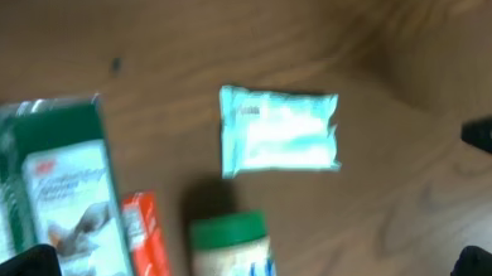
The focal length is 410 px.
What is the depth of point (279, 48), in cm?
45.9
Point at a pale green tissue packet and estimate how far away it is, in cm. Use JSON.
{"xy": [279, 135], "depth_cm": 41.1}
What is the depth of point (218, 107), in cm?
41.3
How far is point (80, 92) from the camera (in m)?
0.36
